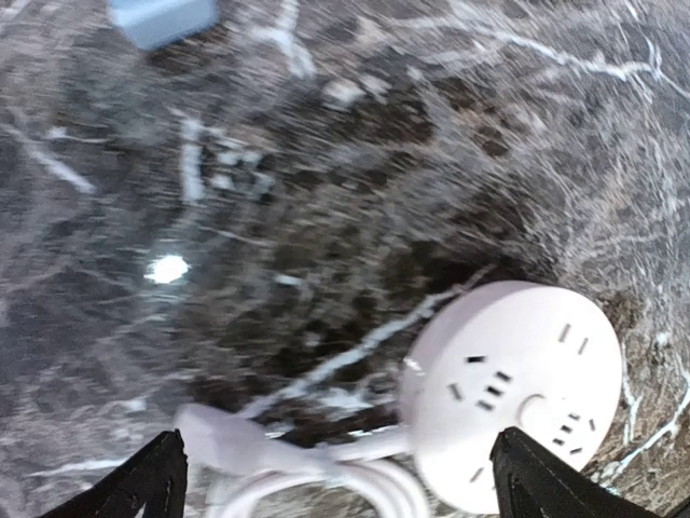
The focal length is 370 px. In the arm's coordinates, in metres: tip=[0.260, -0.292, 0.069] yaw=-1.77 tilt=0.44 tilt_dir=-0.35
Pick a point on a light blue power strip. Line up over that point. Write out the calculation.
Light blue power strip: at (154, 24)
Spot straight below the gripper: (334, 391)
Offset right in the image ≈ -0.077 m
Offset up in the image ≈ 0.159 m
Image right, in the arm's axes = (cos(yaw), sin(yaw)) = (cos(-1.77), sin(-1.77)) = (-0.198, -0.980)
Image up, in the arm's axes = (-sin(yaw), cos(yaw)) = (0.980, -0.198)
Move = offset right * image right + offset up * image up = -0.077 * (-0.198, -0.980) + 0.159 * (0.980, -0.198) = (0.171, 0.044) m
Goal = tip + move = (0.260, -0.292) + (0.171, 0.044) = (0.431, -0.248) m
Distance to move = sqrt(0.171^2 + 0.044^2) = 0.177 m
Lined up before moving (within 0.02 m)? 0.177 >= 0.02, so no
